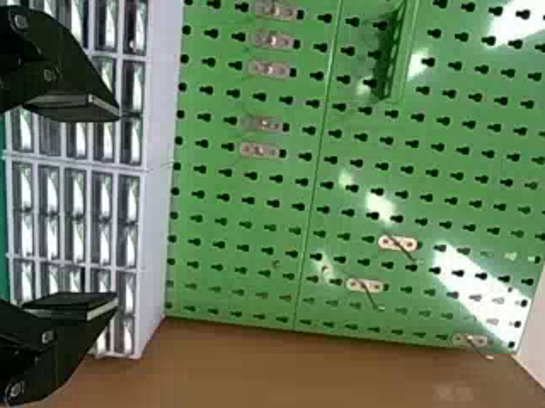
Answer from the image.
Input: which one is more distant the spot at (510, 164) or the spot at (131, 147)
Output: the spot at (510, 164)
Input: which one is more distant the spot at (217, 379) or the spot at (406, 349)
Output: the spot at (406, 349)
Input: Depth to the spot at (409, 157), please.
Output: about 69.0 centimeters
